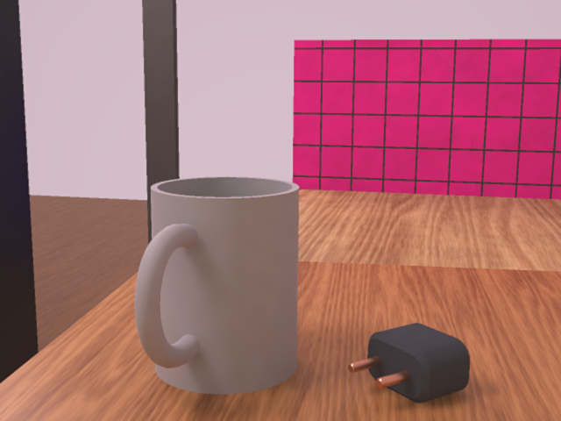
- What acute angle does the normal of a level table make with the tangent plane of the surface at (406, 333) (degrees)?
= 90
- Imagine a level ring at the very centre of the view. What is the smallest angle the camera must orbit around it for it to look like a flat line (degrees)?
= 10
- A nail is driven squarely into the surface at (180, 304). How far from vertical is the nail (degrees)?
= 90
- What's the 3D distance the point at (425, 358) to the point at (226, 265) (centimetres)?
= 9.3
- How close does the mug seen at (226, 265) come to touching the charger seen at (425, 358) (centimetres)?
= 3.0
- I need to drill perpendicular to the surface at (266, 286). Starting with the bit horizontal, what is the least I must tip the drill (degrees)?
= 0
